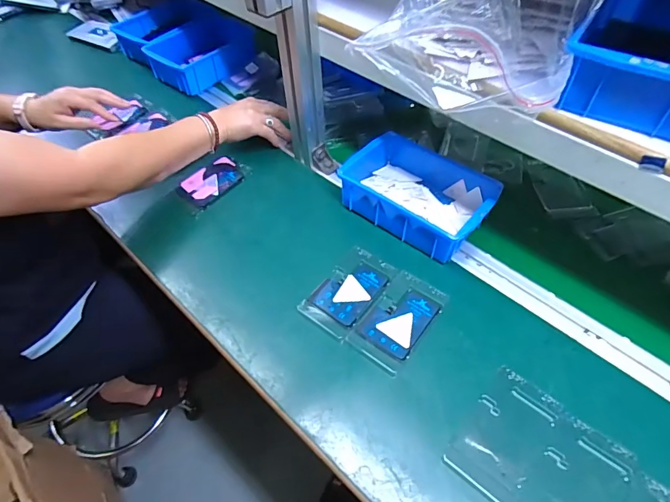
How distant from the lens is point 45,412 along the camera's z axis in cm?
77.2

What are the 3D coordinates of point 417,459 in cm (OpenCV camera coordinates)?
(8.5, 21.5, 43.4)

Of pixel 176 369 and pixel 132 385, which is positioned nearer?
pixel 132 385

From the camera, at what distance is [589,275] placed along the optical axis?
0.570 meters

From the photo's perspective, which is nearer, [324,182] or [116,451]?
[324,182]

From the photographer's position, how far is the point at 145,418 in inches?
45.09

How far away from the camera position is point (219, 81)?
2.744ft

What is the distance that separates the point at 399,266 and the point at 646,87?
328 millimetres

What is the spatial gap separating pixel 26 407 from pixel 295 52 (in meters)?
0.744

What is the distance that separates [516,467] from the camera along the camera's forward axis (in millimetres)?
423

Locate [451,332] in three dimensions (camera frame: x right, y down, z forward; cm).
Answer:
(13.9, 9.8, 50.6)

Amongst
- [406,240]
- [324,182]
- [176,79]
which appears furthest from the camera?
[176,79]

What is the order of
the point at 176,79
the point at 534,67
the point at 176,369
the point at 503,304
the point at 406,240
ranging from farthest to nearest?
the point at 176,369
the point at 176,79
the point at 406,240
the point at 503,304
the point at 534,67

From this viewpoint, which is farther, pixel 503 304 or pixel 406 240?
pixel 406 240

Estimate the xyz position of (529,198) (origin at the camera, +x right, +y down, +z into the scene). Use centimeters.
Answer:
(29.5, -7.9, 64.2)

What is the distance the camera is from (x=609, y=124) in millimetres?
384

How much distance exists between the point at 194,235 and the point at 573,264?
21.24 inches

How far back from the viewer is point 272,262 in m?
0.614

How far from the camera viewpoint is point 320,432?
452 millimetres

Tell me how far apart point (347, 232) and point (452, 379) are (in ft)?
0.870

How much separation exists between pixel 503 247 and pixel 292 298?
304 millimetres

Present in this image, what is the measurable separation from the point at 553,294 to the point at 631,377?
124mm

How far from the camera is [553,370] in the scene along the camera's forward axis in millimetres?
476
